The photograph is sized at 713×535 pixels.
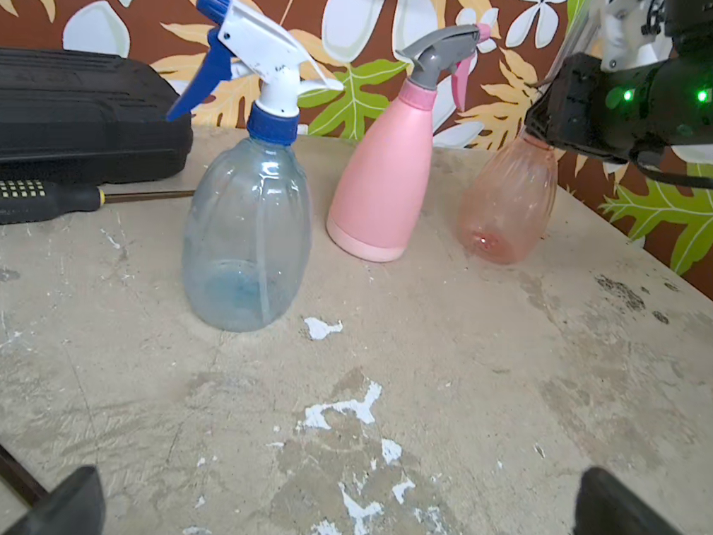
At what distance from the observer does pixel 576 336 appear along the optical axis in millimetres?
462

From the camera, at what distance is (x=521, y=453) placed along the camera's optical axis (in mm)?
332

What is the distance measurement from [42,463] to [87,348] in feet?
0.229

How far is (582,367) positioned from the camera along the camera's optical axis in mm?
429

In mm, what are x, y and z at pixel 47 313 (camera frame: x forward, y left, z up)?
(291, 192, -26)

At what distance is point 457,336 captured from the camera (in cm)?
40.6

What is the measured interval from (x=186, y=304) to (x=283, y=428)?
0.111 metres

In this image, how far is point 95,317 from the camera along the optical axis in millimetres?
301

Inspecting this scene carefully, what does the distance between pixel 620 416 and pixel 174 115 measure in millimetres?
390

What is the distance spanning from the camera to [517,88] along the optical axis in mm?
819

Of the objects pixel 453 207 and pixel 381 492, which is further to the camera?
pixel 453 207

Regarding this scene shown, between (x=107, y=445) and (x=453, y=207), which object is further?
(x=453, y=207)

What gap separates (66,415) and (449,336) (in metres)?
0.274

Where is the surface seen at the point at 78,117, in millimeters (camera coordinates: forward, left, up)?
(354, 216, 109)

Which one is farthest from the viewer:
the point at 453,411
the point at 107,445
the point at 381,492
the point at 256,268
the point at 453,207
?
the point at 453,207

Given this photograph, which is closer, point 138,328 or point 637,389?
point 138,328

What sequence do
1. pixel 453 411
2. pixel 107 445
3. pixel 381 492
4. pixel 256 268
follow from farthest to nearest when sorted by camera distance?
1. pixel 453 411
2. pixel 256 268
3. pixel 381 492
4. pixel 107 445

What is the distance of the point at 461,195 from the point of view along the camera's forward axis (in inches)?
25.06

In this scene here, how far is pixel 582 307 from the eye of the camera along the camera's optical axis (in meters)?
0.509

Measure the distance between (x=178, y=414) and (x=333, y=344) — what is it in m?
0.120

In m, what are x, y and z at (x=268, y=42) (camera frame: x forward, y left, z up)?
(0.250, 0.049, 0.116)

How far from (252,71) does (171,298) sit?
16.2cm

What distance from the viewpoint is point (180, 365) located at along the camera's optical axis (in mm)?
295
